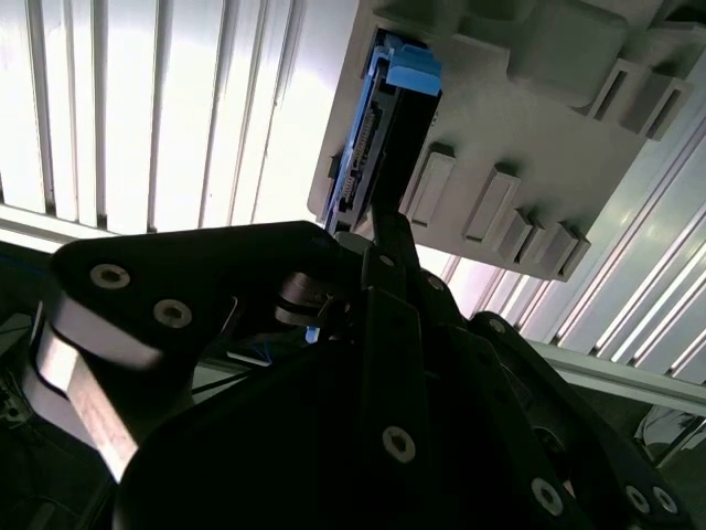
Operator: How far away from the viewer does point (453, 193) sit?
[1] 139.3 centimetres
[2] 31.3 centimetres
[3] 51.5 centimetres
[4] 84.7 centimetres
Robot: [2]
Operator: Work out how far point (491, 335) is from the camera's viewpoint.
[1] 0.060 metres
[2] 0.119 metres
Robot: [2]
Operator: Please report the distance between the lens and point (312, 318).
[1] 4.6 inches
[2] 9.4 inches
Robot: [1]
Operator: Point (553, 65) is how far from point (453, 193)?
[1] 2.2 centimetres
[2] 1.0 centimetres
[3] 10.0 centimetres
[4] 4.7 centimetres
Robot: [3]
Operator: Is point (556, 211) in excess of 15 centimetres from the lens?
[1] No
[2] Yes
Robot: [2]
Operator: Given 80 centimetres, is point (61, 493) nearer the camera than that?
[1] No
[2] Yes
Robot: [1]
